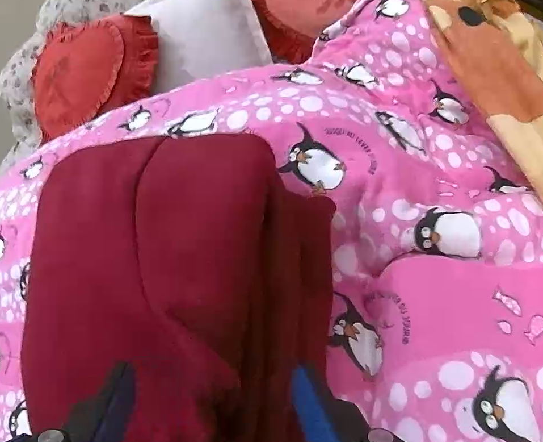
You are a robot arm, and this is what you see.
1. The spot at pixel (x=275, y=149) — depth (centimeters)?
Roughly 26.3cm from the viewpoint.
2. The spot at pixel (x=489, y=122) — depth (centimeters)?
Roughly 23.9cm from the viewpoint.
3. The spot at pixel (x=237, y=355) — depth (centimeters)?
Roughly 14.6cm from the viewpoint.
